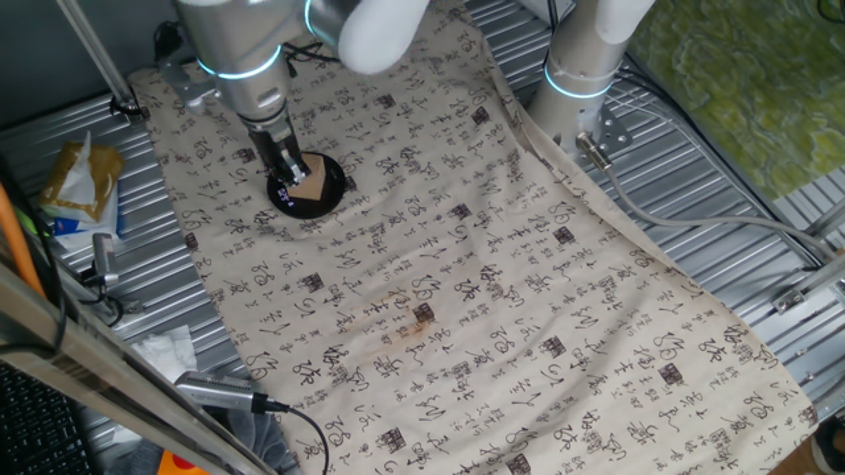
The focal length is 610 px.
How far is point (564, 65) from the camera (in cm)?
103.7
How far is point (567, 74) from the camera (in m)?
1.047
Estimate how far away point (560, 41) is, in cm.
102.0
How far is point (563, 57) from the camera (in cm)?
102.9
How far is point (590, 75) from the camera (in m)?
1.032
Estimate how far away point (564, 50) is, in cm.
101.8
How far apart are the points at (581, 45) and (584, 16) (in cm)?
5.2
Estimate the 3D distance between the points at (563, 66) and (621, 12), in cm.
15.6
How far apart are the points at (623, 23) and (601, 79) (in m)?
0.129
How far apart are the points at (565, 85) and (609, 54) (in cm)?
9.6
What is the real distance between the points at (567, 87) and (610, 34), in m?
0.138
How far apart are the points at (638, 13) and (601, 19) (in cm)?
6.3
